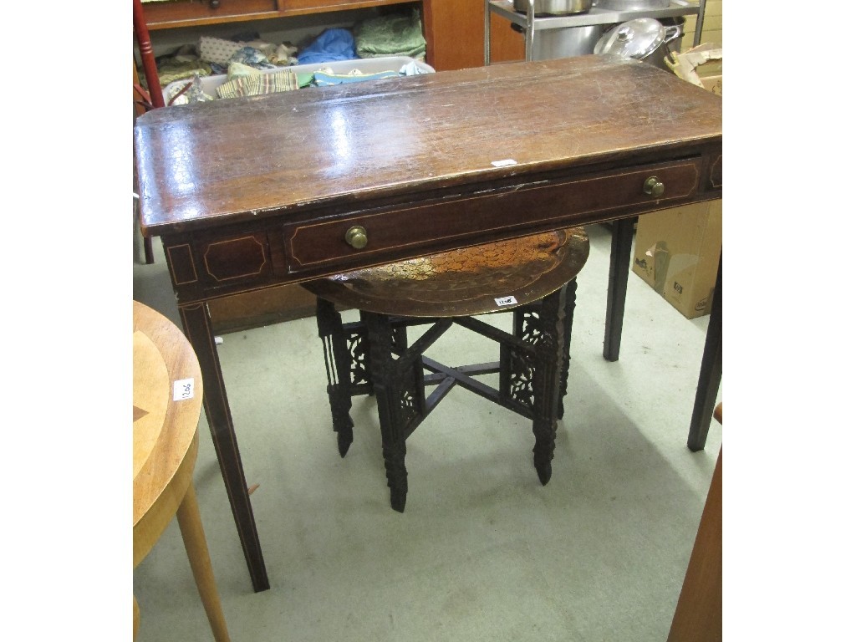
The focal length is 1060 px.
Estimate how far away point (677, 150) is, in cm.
188.8
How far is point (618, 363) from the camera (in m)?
2.519
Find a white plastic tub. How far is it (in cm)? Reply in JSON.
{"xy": [310, 68], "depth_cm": 311.3}
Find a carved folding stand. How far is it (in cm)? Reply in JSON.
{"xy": [440, 308], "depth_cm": 190.8}
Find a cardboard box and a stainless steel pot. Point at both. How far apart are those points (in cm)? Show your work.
Cardboard box: at (681, 254), depth ≈ 264.6 cm
Stainless steel pot: at (563, 41), depth ≈ 290.3 cm
Gap in the image plane ≈ 65.7 cm
Depth gap = 290.3 - 264.6 = 25.7 cm
Total distance = √(gap in the image plane² + depth gap²) = √(65.7² + 25.7²) = 70.5 cm
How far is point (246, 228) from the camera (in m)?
1.752
